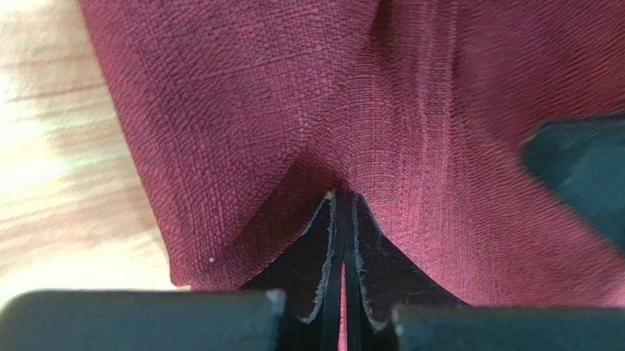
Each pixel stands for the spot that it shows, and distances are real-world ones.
distance from the spot at pixel (378, 33) to the spot at pixel (413, 10) ... 0.4 in
camera depth of the spot at pixel (42, 215) ... 4.7 in
far object the spot at pixel (24, 97) vs the spot at pixel (378, 33) ... the spot at pixel (378, 33)
the spot at pixel (42, 269) depth value ... 4.9 in
distance between the spot at pixel (24, 97) and the spot at pixel (42, 269) ... 1.7 in
estimated depth of the spot at pixel (413, 10) ... 5.0 in
distance camera to the spot at pixel (36, 198) ... 4.6 in
